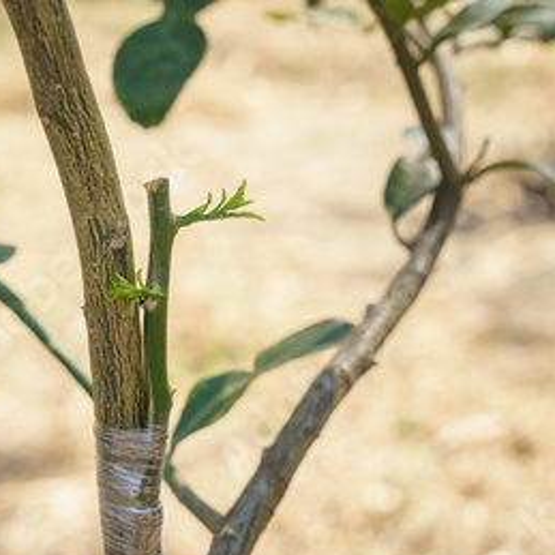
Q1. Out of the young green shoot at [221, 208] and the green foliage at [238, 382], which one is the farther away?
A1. the green foliage

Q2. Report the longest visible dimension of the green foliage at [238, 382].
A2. 91 mm

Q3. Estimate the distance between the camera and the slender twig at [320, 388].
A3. 637 mm

